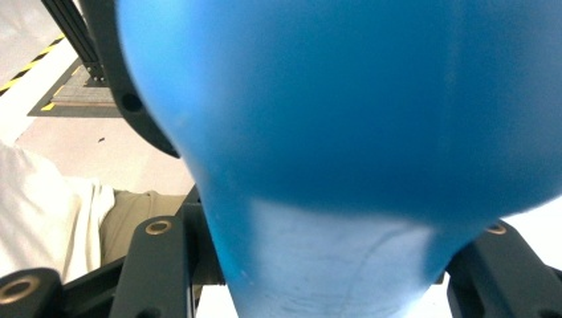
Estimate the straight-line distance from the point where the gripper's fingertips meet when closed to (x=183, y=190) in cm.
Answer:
106.4

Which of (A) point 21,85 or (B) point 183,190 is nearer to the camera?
(B) point 183,190

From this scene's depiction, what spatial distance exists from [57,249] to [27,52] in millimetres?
2067

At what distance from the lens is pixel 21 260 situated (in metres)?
0.27

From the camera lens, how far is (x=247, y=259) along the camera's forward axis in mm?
65

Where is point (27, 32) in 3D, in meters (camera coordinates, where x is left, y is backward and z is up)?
(1.663, -1.882, 0.830)

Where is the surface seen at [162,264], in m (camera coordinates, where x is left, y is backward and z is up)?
(0.026, -0.062, -0.023)

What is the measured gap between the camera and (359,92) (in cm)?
3.6

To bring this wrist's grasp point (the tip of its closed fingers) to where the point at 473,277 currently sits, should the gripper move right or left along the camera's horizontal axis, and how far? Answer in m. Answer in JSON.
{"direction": "right", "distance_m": 0.036}

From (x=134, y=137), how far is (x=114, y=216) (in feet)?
3.34

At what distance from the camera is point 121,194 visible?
43.7 centimetres

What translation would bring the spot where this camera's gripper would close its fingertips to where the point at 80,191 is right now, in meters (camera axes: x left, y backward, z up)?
(0.283, -0.279, -0.038)

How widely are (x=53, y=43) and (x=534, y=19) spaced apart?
7.984ft

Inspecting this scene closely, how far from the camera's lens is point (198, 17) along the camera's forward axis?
0.04 meters

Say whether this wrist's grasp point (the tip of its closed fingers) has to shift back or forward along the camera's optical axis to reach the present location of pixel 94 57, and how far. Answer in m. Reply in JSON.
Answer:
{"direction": "forward", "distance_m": 1.291}

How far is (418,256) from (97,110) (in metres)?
1.66

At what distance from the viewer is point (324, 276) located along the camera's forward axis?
0.202 ft

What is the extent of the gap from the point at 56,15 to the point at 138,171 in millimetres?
756

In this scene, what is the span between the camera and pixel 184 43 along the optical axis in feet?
0.14

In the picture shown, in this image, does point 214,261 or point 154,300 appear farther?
point 214,261

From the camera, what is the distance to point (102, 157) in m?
1.22

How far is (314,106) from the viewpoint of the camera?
0.04 m

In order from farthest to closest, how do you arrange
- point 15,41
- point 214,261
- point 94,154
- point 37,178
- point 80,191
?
point 15,41, point 94,154, point 80,191, point 37,178, point 214,261

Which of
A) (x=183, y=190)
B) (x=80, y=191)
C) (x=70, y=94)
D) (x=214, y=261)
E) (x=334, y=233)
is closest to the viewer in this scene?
(x=334, y=233)

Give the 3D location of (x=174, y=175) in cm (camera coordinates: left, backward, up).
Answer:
(42.3, -114.8, -6.8)

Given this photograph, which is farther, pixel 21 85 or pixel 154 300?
pixel 21 85

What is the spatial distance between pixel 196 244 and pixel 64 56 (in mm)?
2194
